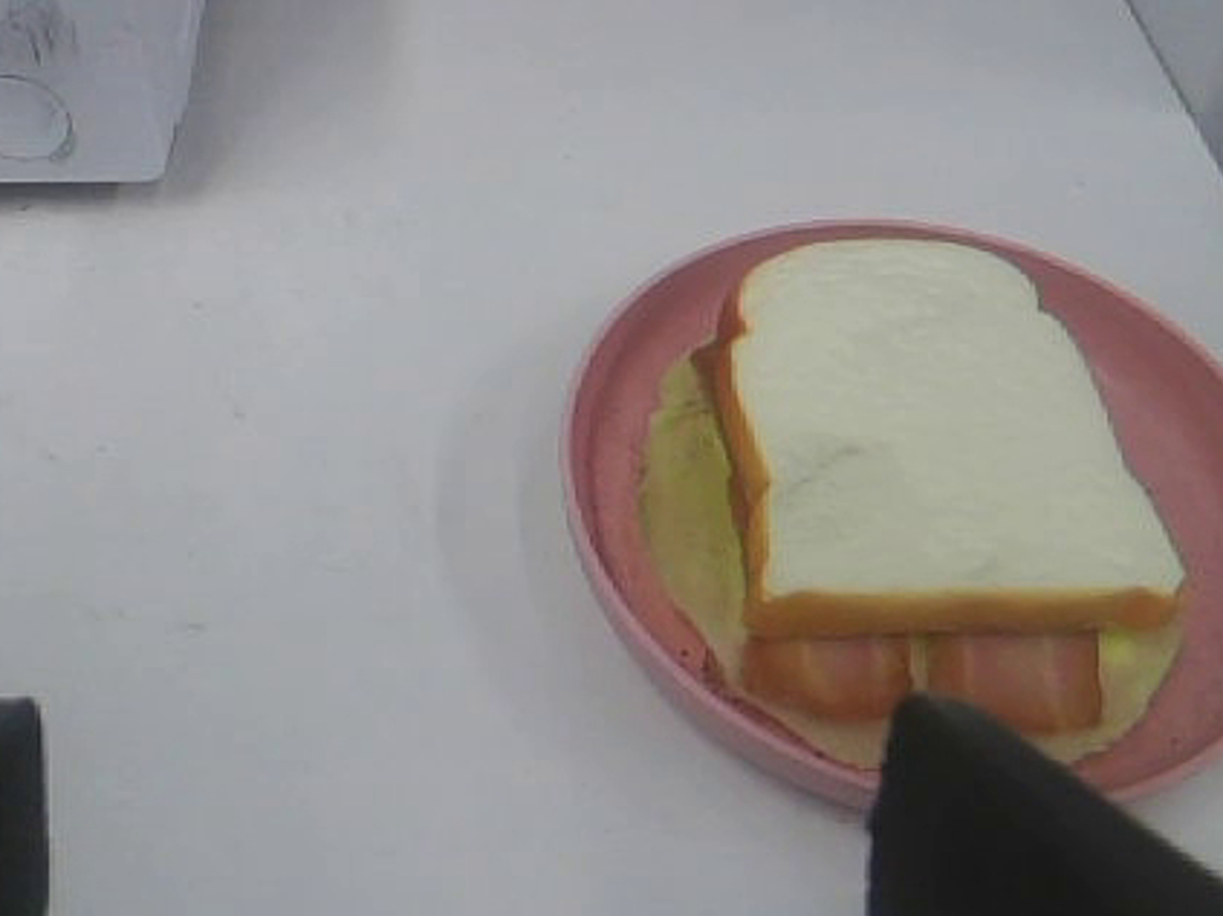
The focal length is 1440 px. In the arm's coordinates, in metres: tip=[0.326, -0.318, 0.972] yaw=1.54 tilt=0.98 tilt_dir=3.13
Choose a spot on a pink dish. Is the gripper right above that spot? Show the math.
Pink dish: pixel (1201, 446)
Where the gripper would land: below the image
Gap right in the image ≈ 0.221 m
Gap up in the image ≈ 0.201 m
Image right, in the arm's axes = (cos(yaw), sin(yaw)) = (cos(1.54), sin(1.54)) = (0.031, 1.000)
Image up, in the arm's axes = (-sin(yaw), cos(yaw)) = (-1.000, 0.031)
Move = gap right × image right + gap up × image up = 0.221 × (0.031, 1.000) + 0.201 × (-1.000, 0.031) = (-0.194, 0.227) m
Goal = tip + move = (0.326, -0.318) + (-0.194, 0.227) = (0.132, -0.091) m
Length of the move = √((-0.194)² + 0.227²) = 0.299 m
Lined up (within 0.02 m)? 0.299 ≥ 0.02, so no
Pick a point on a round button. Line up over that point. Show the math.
Round button: pixel (18, 119)
Where the gripper would land: below the image
Gap right in the image ≈ -0.149 m
Gap up in the image ≈ 0.331 m
Image right, in the arm's axes = (cos(yaw), sin(yaw)) = (cos(1.54), sin(1.54)) = (0.031, 1.000)
Image up, in the arm's axes = (-sin(yaw), cos(yaw)) = (-1.000, 0.031)
Move = gap right × image right + gap up × image up = -0.149 × (0.031, 1.000) + 0.331 × (-1.000, 0.031) = (-0.336, -0.139) m
Goal = tip + move = (0.326, -0.318) + (-0.336, -0.139) = (-0.010, -0.457) m
Length of the move = √((-0.336)² + (-0.139)²) = 0.364 m
Lined up already (within 0.02 m)? 0.364 ≥ 0.02, so no
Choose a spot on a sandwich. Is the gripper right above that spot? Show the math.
Sandwich: pixel (891, 504)
Where the gripper would land: below the image
Gap right in the image ≈ 0.114 m
Gap up in the image ≈ 0.160 m
Image right, in the arm's axes = (cos(yaw), sin(yaw)) = (cos(1.54), sin(1.54)) = (0.031, 1.000)
Image up, in the arm's axes = (-sin(yaw), cos(yaw)) = (-1.000, 0.031)
Move = gap right × image right + gap up × image up = 0.114 × (0.031, 1.000) + 0.160 × (-1.000, 0.031) = (-0.156, 0.119) m
Goal = tip + move = (0.326, -0.318) + (-0.156, 0.119) = (0.170, -0.199) m
Length of the move = √((-0.156)² + 0.119²) = 0.196 m
Lined up (within 0.02 m)? 0.196 ≥ 0.02, so no
